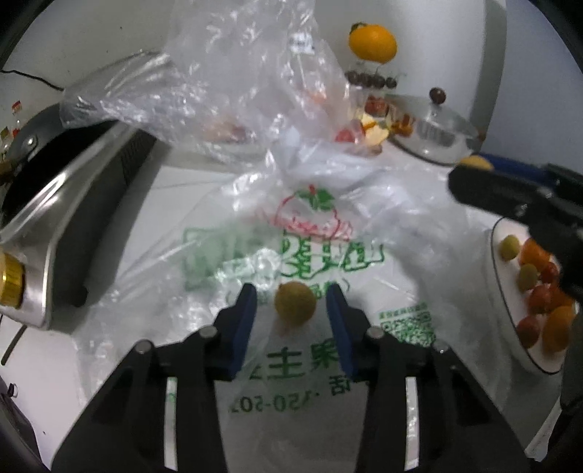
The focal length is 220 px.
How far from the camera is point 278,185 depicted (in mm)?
149

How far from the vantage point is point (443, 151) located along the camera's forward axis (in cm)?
24.3

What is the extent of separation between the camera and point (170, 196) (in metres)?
0.224

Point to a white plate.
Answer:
(506,309)

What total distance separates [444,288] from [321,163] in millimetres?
136

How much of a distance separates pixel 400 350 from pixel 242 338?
5.9 cm

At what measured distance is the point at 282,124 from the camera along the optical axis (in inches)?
7.50

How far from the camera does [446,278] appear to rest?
144mm

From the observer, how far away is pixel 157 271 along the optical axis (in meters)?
0.140

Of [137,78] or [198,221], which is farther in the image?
[137,78]

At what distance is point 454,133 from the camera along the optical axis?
0.217 meters

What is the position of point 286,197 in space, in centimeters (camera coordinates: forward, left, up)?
(15.5, 0.2, 2.6)

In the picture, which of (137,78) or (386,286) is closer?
(386,286)

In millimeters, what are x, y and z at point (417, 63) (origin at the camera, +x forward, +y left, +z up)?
(396, -351, 471)

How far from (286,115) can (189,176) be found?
14.1 cm

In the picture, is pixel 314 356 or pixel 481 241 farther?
pixel 481 241

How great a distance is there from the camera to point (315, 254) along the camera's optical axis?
0.169 m

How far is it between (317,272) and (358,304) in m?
0.038
